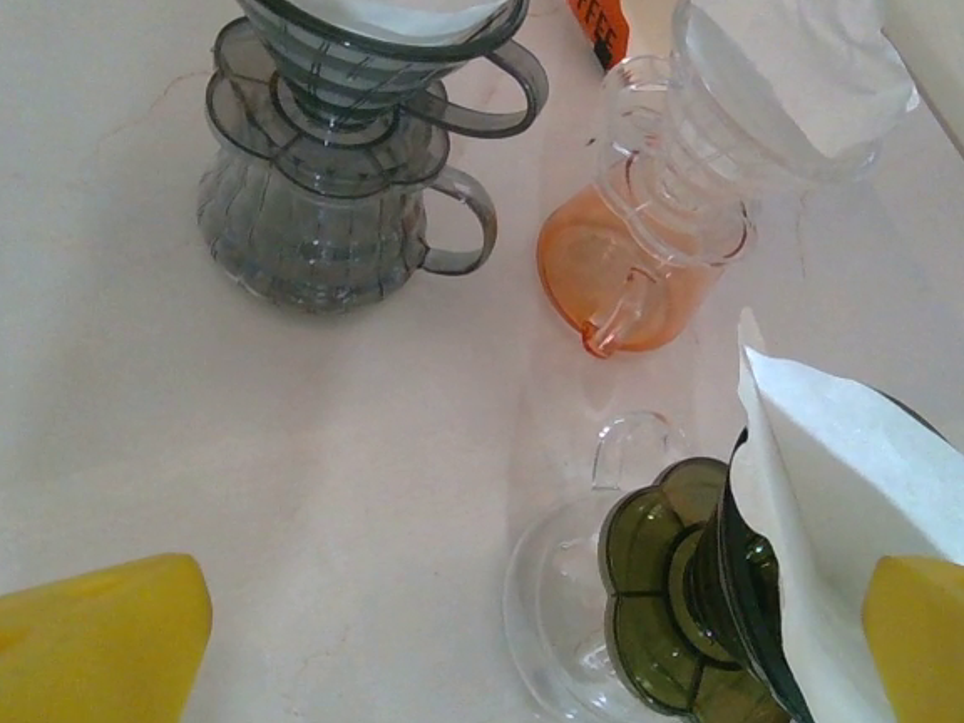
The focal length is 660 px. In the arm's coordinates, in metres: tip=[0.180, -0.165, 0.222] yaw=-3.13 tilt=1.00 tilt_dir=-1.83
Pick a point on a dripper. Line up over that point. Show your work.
Dripper: at (693, 596)
Spot straight below the gripper: (333, 661)
Offset right in the picture ≈ 0.098 m
Offset up in the picture ≈ 0.016 m
Picture right, in the arm's axes = (cos(yaw), sin(yaw)) = (cos(-3.13), sin(-3.13)) = (-1.000, -0.012)
Picture up, in the arm's axes = (-sin(yaw), cos(yaw)) = (0.012, -1.000)
Move = offset right × picture right + offset up × picture up = 0.098 × (-1.000, -0.012) + 0.016 × (0.012, -1.000) = (-0.098, -0.017) m
Goal = tip + move = (0.180, -0.165) + (-0.098, -0.017) = (0.082, -0.182) m
Distance to move = √((-0.098)² + (-0.017)²) = 0.099 m
Already lined up (within 0.02 m)? 0.099 ≥ 0.02, so no
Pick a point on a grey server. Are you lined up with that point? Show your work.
Grey server: at (312, 251)
Spot straight below the gripper: (333, 661)
Offset right in the picture ≈ -0.038 m
Offset up in the picture ≈ 0.158 m
Picture right, in the arm's axes = (cos(yaw), sin(yaw)) = (cos(-3.13), sin(-3.13)) = (-1.000, -0.012)
Picture up, in the arm's axes = (-sin(yaw), cos(yaw)) = (0.012, -1.000)
Move = offset right × picture right + offset up × picture up = -0.038 × (-1.000, -0.012) + 0.158 × (0.012, -1.000) = (0.040, -0.158) m
Goal = tip + move = (0.180, -0.165) + (0.040, -0.158) = (0.220, -0.323) m
Distance to move = √(0.040² + (-0.158)²) = 0.163 m
Lined up (within 0.02 m)? 0.163 ≥ 0.02, so no
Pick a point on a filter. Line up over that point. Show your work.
Filter: at (797, 47)
Spot straight below the gripper: (333, 661)
Offset right in the picture ≈ 0.125 m
Offset up in the picture ≈ 0.213 m
Picture right, in the arm's axes = (cos(yaw), sin(yaw)) = (cos(-3.13), sin(-3.13)) = (-1.000, -0.012)
Picture up, in the arm's axes = (-sin(yaw), cos(yaw)) = (0.012, -1.000)
Move = offset right × picture right + offset up × picture up = 0.125 × (-1.000, -0.012) + 0.213 × (0.012, -1.000) = (-0.122, -0.214) m
Goal = tip + move = (0.180, -0.165) + (-0.122, -0.214) = (0.058, -0.379) m
Distance to move = √((-0.122)² + (-0.214)²) = 0.246 m
Already lined up (within 0.02 m)? 0.246 ≥ 0.02, so no
